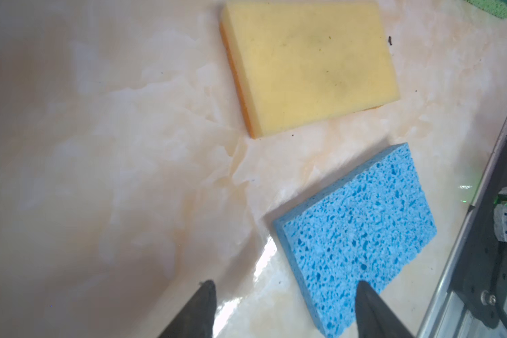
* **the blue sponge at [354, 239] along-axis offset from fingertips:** 2 inches.
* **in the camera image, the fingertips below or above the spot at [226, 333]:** Above.
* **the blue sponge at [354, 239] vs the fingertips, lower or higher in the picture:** Higher.
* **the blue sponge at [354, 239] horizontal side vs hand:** Right.
